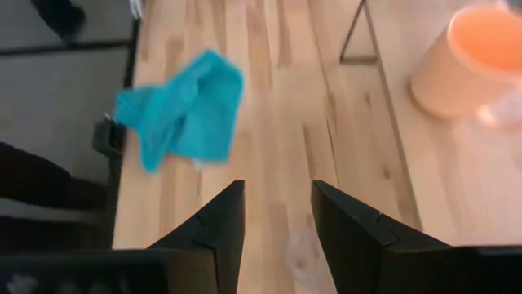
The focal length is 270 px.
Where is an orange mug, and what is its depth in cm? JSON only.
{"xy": [468, 73], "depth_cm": 23.8}
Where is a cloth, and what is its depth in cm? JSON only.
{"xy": [180, 113], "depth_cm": 46.4}
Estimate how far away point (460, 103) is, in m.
0.272
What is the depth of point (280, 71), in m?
0.521
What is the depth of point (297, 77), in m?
0.514
